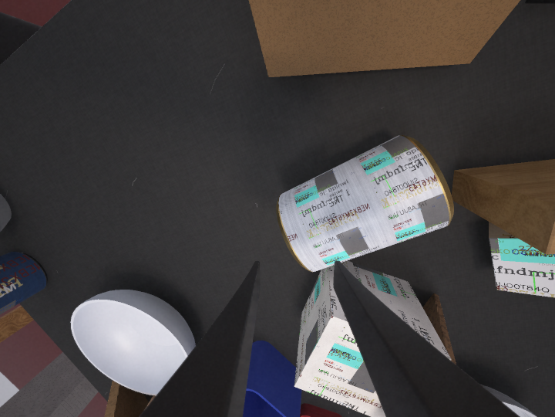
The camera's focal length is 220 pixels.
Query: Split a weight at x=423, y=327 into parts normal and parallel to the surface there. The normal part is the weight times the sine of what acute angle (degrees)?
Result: 0 degrees.
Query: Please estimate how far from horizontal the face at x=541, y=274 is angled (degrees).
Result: 31 degrees.
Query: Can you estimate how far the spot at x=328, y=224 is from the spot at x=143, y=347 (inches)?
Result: 15.2 in.
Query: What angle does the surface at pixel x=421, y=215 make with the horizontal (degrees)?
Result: 12 degrees.
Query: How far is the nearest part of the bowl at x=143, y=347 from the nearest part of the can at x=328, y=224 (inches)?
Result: 7.6 in.
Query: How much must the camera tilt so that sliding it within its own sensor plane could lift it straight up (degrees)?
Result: 66 degrees.
